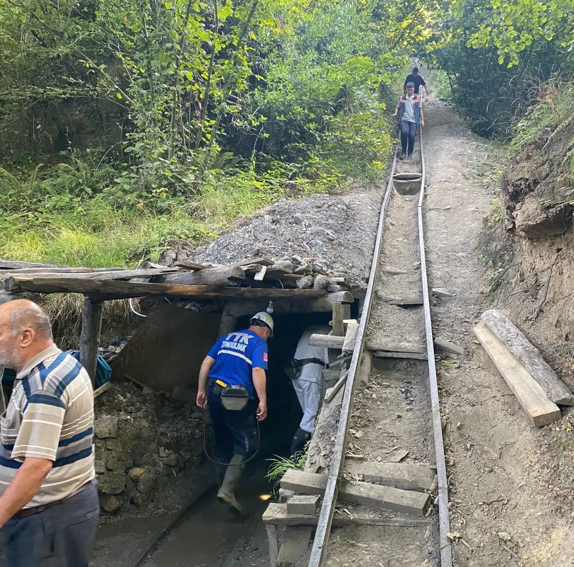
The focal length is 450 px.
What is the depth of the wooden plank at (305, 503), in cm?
332.8
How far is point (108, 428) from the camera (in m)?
5.430
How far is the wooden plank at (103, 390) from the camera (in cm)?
570.7
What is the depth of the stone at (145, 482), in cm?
555.7
